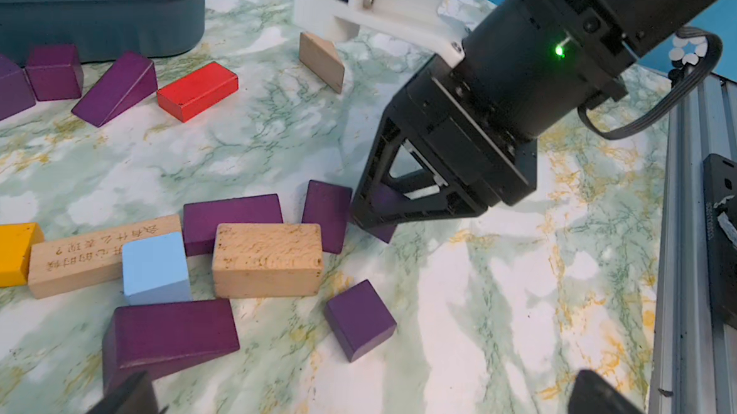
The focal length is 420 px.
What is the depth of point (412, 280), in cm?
27.8
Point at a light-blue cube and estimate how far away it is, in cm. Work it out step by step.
Pixel: (152, 259)
Endpoints: (149, 237), (159, 303)
Span in the image = √((159 - 149)² + (303 - 237)²) = 67 px
True span ≈ 3.4 cm
Depth = focal length × true span / span in the image = 420 × 3.4 / 67 = 21.3 cm
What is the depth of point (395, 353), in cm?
24.2
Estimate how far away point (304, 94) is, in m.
0.392
